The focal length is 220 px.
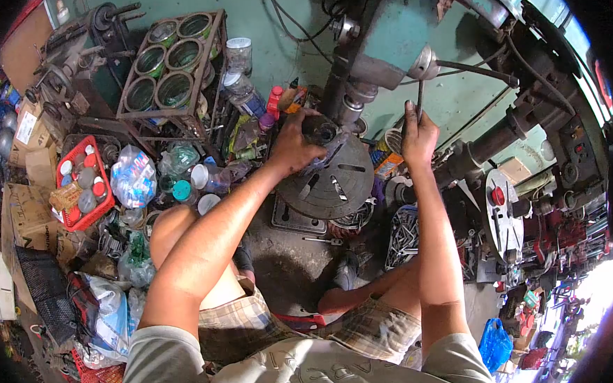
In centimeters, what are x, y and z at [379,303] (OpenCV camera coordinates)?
(18.6, 27.8, 46.1)

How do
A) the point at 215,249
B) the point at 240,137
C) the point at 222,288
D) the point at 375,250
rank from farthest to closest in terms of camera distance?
the point at 375,250, the point at 240,137, the point at 222,288, the point at 215,249

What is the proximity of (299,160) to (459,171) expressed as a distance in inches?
23.75

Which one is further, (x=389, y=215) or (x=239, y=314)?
(x=389, y=215)

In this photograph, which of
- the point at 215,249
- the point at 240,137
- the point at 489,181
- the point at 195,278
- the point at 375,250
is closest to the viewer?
the point at 195,278

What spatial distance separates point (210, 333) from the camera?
0.311 meters

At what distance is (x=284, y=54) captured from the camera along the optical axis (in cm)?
71.1

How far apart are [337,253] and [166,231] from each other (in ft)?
2.388

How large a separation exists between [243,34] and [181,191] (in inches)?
24.76

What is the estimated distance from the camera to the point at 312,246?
2.854 feet

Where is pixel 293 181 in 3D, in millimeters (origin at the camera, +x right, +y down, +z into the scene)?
(-32, -24, 513)

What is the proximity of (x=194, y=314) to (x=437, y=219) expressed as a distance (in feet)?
1.368

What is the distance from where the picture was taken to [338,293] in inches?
27.87

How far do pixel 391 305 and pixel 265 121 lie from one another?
0.812m

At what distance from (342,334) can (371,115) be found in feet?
2.979

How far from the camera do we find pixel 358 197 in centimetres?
54.1

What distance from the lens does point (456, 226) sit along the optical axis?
90.0 centimetres

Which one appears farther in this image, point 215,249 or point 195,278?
point 215,249

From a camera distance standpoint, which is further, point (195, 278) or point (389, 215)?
point (389, 215)

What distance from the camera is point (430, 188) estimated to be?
1.151 ft

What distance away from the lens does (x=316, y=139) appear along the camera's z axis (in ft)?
1.390

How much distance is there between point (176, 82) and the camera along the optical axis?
0.532m

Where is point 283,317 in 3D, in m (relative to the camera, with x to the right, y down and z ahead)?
(-0.086, 0.497, 0.743)
